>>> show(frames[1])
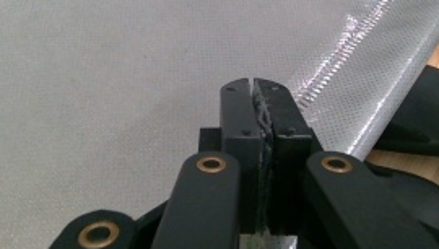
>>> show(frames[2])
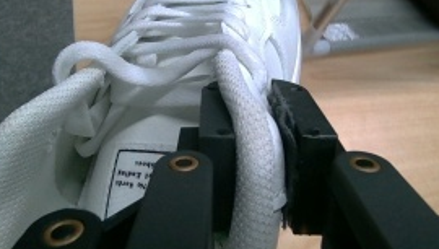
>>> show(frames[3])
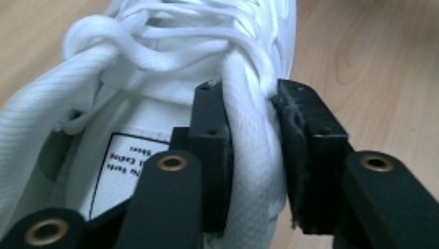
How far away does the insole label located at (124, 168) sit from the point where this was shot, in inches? 4.4 inches
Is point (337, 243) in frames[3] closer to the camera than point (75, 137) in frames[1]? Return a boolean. true
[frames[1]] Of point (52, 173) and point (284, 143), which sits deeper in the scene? point (52, 173)
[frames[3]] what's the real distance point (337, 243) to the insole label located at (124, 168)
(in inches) 2.6 inches
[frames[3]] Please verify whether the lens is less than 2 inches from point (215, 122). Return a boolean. false
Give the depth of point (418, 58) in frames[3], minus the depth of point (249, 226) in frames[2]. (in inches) 8.6 inches
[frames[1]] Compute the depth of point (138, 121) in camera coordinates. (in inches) 5.5 inches
